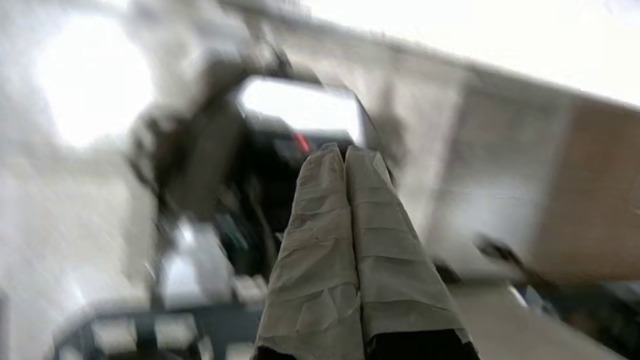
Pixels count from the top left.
Give the depth of the spot at (x=410, y=19) relative to the camera. In cm, please. Number only.
Answer: 33.2
How much distance separates the camera from the spot at (x=331, y=9) (cm)? Number only.
Answer: 30.5
How far away from the viewer does the spot at (x=424, y=32) sit (cm)? Number only.
Answer: 34.1
How far is the spot at (x=537, y=31) from the spot at (x=410, y=19) (cm)? Number only.
Answer: 12.7
